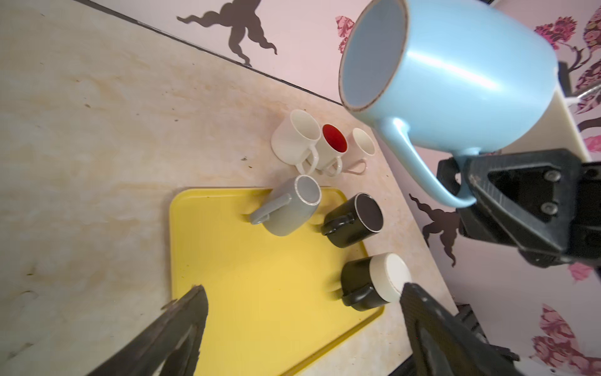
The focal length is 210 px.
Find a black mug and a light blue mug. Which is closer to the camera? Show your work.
Black mug: pixel (355, 221), depth ≈ 39.1 cm
Light blue mug: pixel (447, 80), depth ≈ 10.4 cm
Compare the depths: 10.4 < 39.1
Closer to the camera: light blue mug
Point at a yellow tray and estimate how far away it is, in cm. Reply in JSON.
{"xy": [278, 319], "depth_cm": 31.7}
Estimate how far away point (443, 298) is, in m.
0.58
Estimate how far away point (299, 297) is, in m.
0.35
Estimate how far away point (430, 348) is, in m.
0.08
